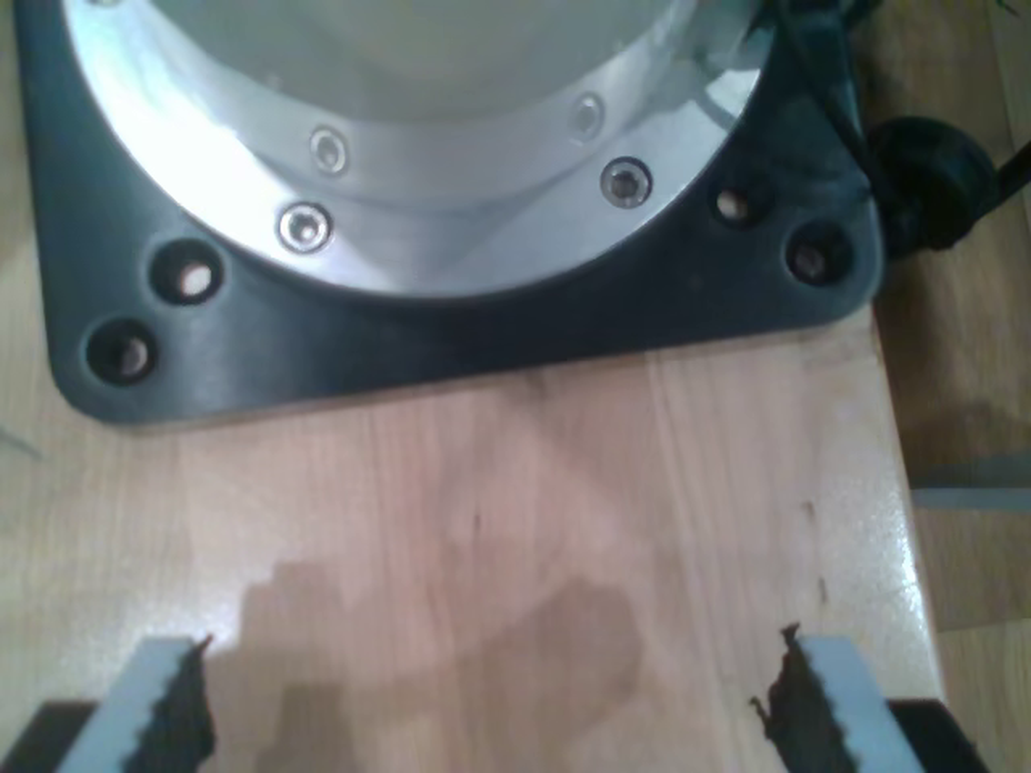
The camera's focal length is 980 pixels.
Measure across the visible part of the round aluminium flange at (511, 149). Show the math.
Real size ≈ 9.6 cm
Endpoints: (128, 149), (719, 149)
Size in pixels = 719 − 128 = 591 px
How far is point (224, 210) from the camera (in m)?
0.159
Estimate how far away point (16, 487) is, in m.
0.173
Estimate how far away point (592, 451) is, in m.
0.177
